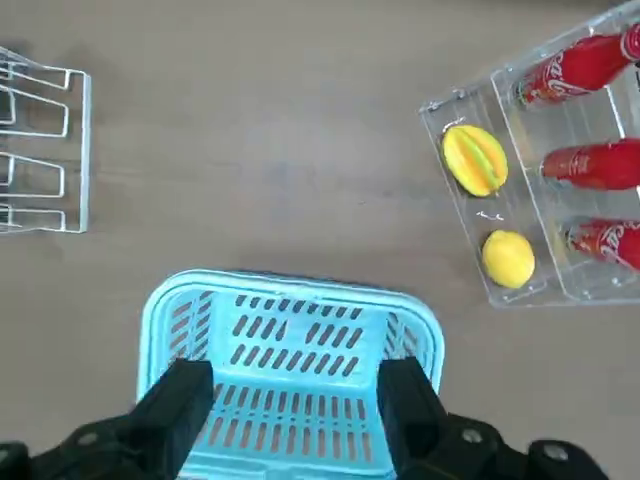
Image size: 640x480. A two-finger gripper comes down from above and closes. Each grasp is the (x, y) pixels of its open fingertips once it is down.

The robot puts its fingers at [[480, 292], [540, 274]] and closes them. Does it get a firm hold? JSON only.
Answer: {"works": false, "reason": "slips"}

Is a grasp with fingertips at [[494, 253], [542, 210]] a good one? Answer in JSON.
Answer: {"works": false, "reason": "finger_hits_object"}

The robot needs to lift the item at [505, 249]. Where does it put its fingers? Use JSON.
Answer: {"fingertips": [[479, 275], [527, 234]]}

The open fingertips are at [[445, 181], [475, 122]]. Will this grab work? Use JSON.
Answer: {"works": true}

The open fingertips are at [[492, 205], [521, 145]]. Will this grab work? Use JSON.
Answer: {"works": false, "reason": "slips"}

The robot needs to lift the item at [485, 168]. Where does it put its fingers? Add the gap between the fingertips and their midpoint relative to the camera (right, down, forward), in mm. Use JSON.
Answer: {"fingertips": [[445, 178], [502, 141]], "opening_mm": 90, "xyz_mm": [204, -114, 522]}

